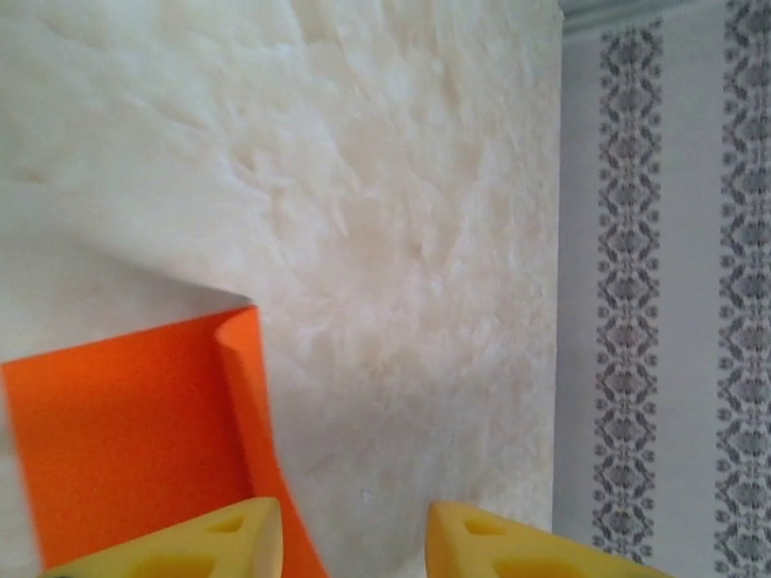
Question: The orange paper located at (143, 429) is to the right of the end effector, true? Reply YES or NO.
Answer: NO

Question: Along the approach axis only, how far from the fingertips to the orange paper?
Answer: ~7.5 cm

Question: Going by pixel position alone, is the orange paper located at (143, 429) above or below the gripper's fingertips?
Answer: above

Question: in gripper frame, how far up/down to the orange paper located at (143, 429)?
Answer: 3.5 cm down

